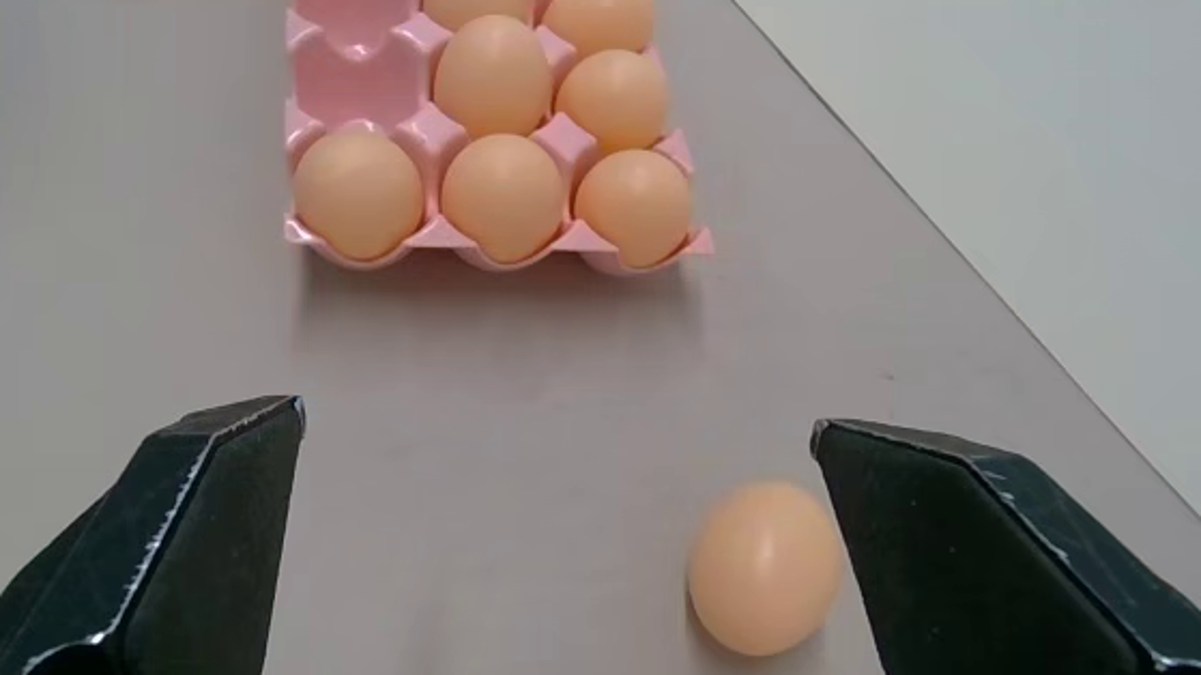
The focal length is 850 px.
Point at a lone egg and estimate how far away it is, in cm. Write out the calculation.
Location: (765, 568)
Endpoints: (765, 482), (765, 656)
Span in the image = 656 - 482 = 174 px
Physical span ≈ 4.5 cm
Depth = focal length · physical span / span in the image = 850 · 4.5 / 174 = 22.0 cm
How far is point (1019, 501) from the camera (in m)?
0.069
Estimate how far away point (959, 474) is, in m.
0.075
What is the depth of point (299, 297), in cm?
26.9
